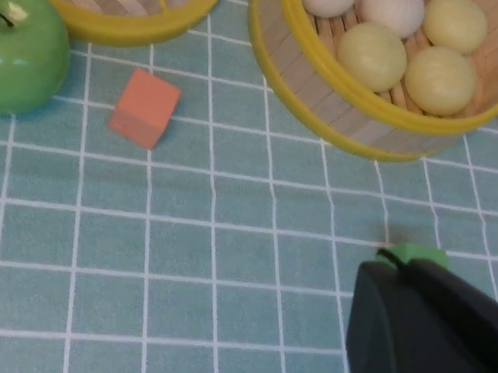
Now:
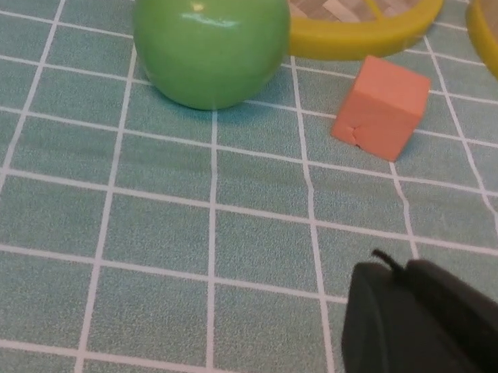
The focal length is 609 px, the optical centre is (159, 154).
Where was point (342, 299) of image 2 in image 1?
[88, 270]
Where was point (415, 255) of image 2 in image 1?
[146, 229]
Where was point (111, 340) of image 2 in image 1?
out of view
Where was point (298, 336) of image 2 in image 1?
[50, 299]
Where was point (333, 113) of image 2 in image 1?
[113, 104]
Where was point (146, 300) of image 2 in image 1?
out of view
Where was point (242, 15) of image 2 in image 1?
[24, 63]
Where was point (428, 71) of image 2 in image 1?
[202, 54]
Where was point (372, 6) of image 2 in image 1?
out of view
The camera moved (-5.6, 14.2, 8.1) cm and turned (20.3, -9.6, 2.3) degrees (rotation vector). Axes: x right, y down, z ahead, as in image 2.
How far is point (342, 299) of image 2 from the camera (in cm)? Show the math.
Match in image 1: (88, 270)
Lens distortion: small
Corrected for the turn = (88, 270) rotated by (-20.3, 9.6, -2.3) degrees = (199, 521)
Parallax in y = 521 − 299 = 222 px
Pixels from centre = 521 − 154 = 367 px
Depth = (focal length × move down − pixels from centre × move ahead) / parallax = (609 × 14.2 − 367 × 8.1) / 222 = (8647.8 − 2972.7) / 222 = 5675.1 / 222 = 25.6 cm
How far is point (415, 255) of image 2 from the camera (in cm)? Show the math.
Match in image 1: (146, 229)
Lens distortion: small
Corrected for the turn = (146, 229) rotated by (-20.3, 9.6, -2.3) degrees = (263, 470)
Parallax in y = 470 − 255 = 215 px
Pixels from centre = 470 − 154 = 316 px
Depth = (focal length × move down − pixels from centre × move ahead) / parallax = (609 × 14.2 − 316 × 8.1) / 215 = (8647.8 − 2559.6) / 215 = 6088.2 / 215 = 28.3 cm
